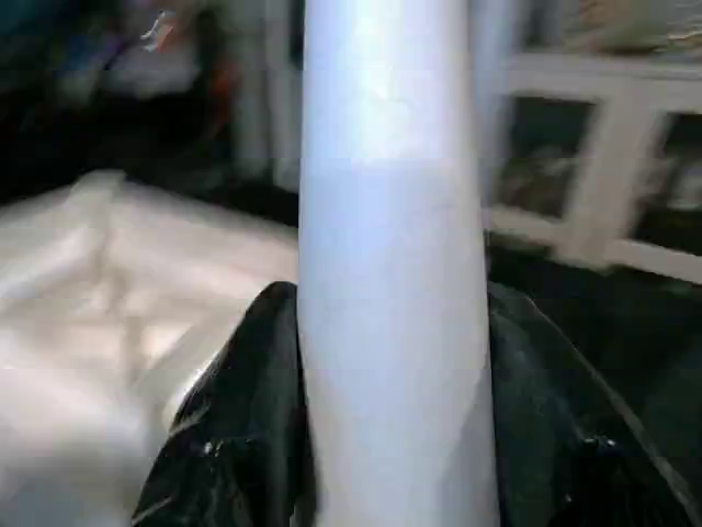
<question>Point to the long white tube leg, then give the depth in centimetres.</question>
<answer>(391, 220), 8.7 centimeters</answer>
